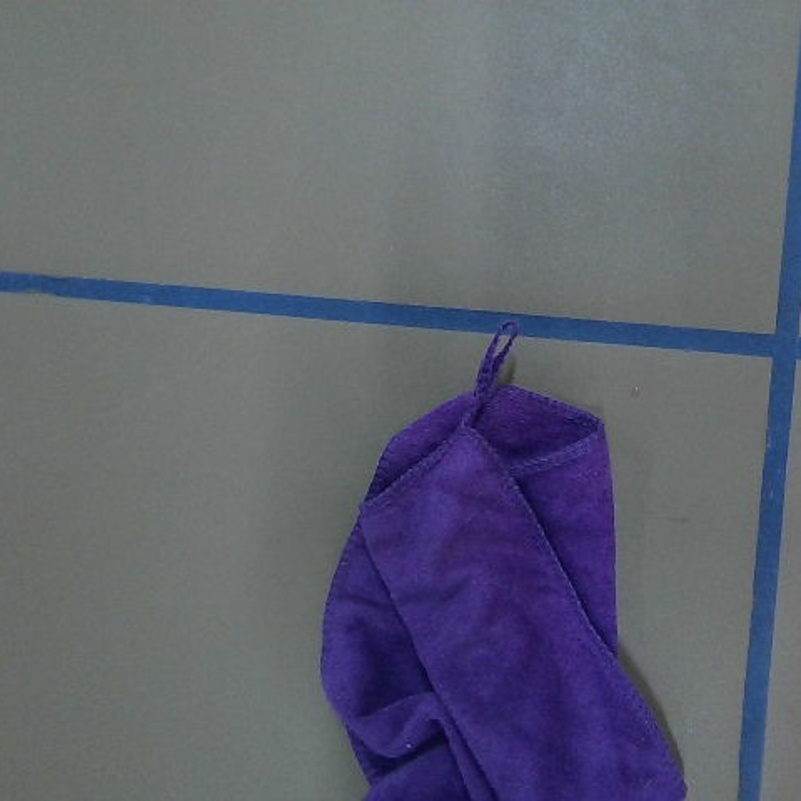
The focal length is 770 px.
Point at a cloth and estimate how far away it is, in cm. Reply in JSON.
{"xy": [476, 685], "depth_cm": 31.8}
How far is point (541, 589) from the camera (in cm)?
32.7
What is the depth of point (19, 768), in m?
0.350
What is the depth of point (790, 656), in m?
0.328
